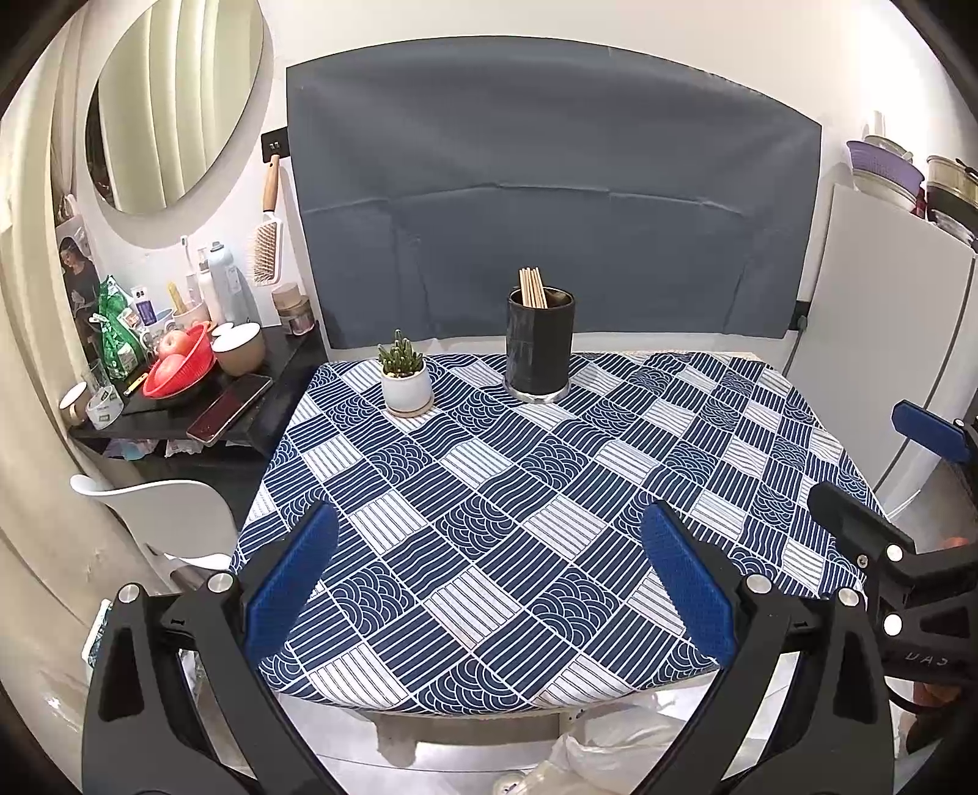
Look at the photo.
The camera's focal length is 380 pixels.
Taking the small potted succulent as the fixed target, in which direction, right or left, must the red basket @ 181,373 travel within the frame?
right
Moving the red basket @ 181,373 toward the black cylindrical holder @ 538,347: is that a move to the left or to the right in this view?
right
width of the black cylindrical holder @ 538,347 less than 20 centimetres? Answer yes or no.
Yes
